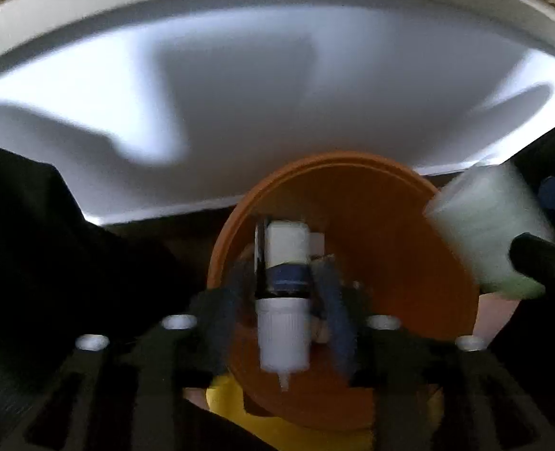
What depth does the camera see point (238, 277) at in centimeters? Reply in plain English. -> It's 11.0 centimetres away.
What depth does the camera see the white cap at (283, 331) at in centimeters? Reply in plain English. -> It's 9.9 centimetres away.
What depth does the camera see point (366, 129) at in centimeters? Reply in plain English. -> It's 24.6 centimetres away.
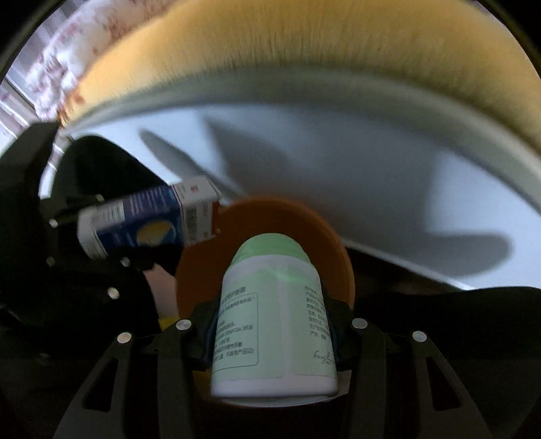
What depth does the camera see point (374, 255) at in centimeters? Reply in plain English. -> It's 38.0 centimetres away.
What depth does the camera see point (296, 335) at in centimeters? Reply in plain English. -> It's 6.0 centimetres away.
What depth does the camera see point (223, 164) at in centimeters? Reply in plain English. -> It's 28.9 centimetres away.
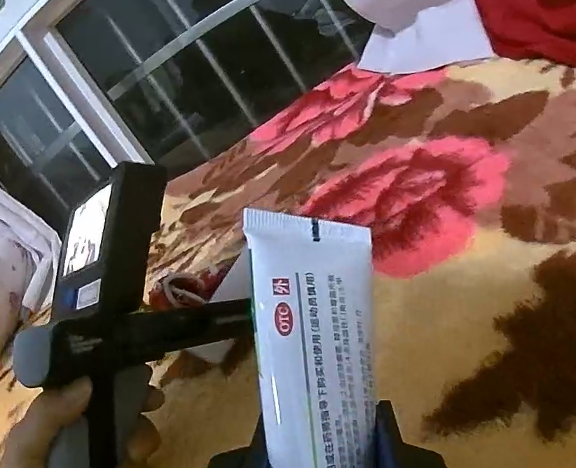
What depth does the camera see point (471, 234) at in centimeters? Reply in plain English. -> It's 24.4 centimetres away.
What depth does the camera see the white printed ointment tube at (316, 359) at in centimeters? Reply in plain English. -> It's 9.2 centimetres away.
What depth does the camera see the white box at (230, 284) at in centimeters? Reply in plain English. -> It's 30.2 centimetres away.
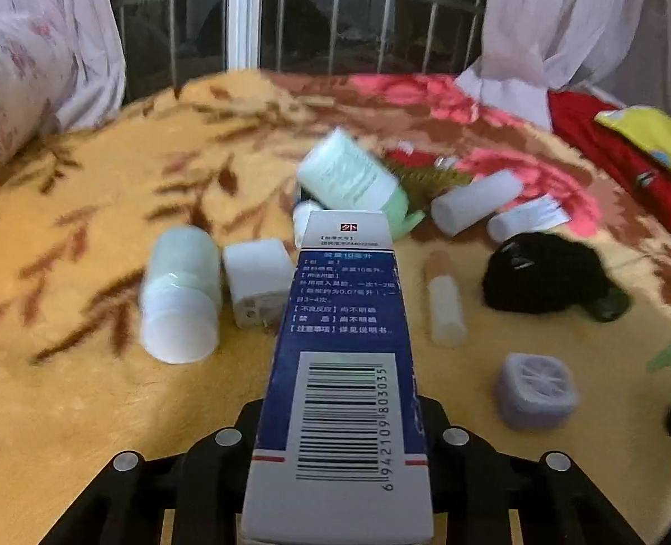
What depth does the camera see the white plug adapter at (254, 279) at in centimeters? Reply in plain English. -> It's 17.7 centimetres away.
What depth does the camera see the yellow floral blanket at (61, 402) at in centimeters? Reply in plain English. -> It's 11.1 centimetres away.
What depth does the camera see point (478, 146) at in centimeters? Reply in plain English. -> It's 40.7 centimetres away.
